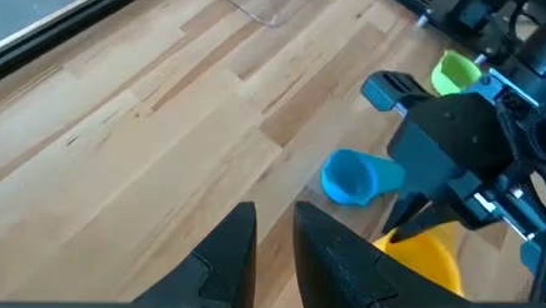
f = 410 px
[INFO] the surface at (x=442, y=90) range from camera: 0.586 m
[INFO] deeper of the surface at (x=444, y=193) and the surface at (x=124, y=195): The surface at (x=124, y=195)
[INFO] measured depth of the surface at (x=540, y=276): 0.221 m
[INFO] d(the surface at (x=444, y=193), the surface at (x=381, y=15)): 0.491 m
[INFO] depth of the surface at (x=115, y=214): 0.375 m
